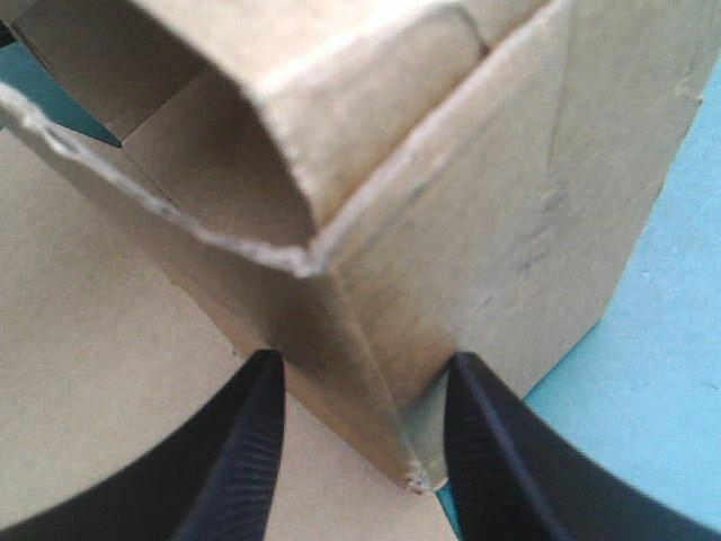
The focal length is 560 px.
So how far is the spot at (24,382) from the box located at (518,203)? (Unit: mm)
296
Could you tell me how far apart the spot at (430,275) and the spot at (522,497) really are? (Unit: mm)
33
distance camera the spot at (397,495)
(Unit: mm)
225
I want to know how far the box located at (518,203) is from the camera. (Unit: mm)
93
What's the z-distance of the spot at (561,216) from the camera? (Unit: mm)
114
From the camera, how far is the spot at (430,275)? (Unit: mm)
86
